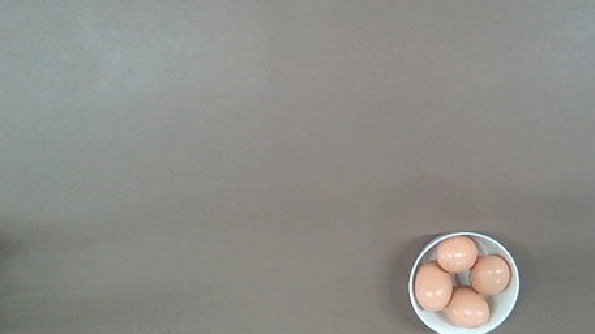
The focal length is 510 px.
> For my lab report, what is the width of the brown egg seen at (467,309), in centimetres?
Just about 4.5 centimetres.
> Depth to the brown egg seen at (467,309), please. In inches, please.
It's roughly 20.8 inches from the lens.
